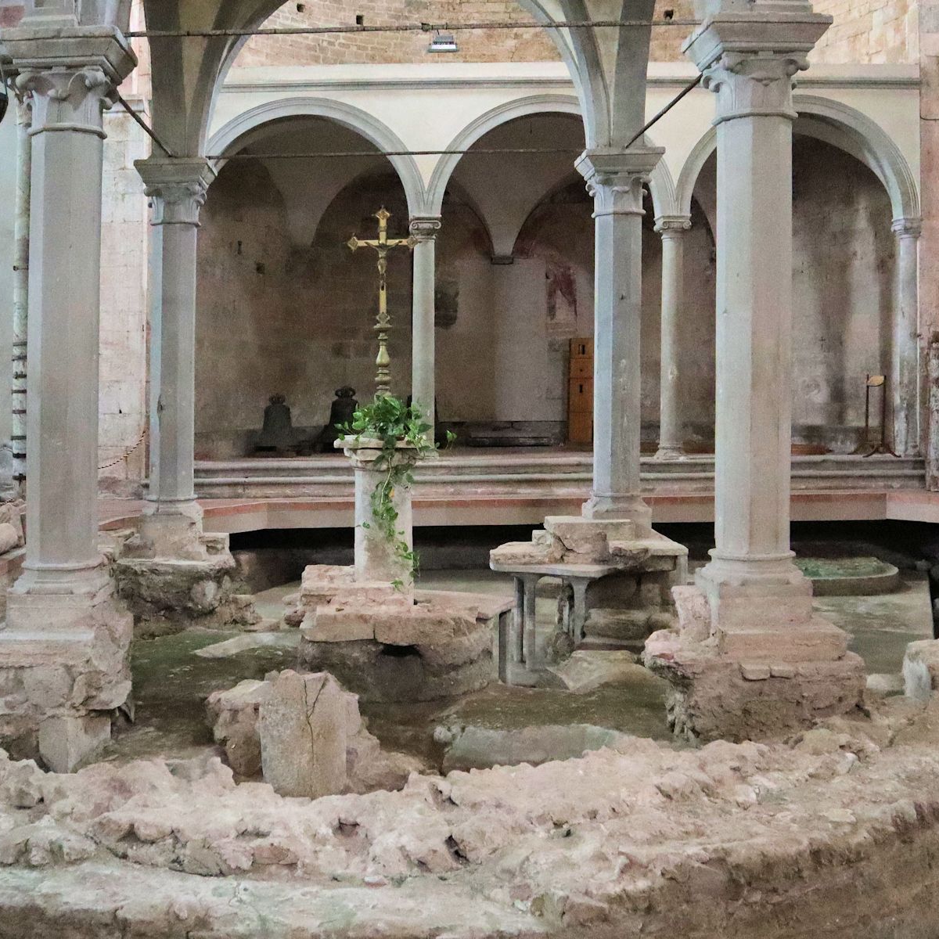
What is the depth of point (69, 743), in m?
5.348
